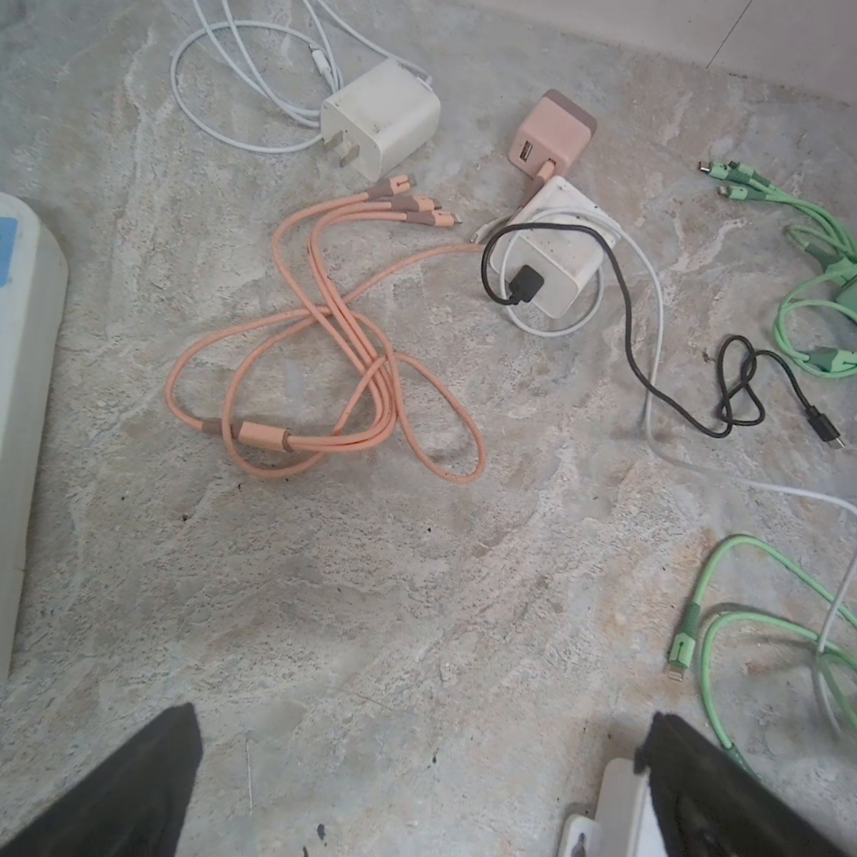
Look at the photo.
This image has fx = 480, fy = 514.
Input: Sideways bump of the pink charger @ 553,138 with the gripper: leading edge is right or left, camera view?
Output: Right.
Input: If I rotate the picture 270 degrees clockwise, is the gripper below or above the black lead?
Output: Below.
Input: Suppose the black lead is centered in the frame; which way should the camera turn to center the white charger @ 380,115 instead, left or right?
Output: Left.
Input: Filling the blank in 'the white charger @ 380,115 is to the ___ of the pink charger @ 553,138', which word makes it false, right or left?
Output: Right.
